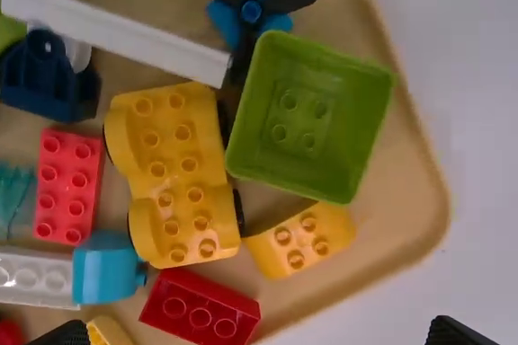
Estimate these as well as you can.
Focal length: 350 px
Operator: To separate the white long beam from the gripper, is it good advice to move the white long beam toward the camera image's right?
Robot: No
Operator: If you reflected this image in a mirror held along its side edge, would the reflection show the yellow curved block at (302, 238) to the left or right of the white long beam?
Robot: Left
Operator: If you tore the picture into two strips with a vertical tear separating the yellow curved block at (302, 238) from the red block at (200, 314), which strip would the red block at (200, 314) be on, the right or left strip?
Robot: Left
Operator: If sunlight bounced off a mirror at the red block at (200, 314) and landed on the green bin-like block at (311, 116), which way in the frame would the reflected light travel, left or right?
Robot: Right
